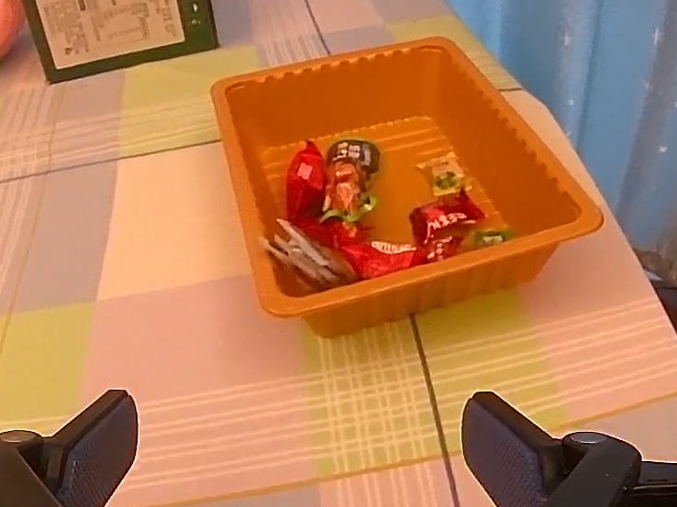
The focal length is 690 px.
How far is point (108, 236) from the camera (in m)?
0.534
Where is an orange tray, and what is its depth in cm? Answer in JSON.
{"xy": [416, 99], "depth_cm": 59.4}
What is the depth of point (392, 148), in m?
0.572
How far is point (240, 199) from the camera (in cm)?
44.6
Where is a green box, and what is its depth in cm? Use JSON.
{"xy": [126, 4], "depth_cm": 68.9}
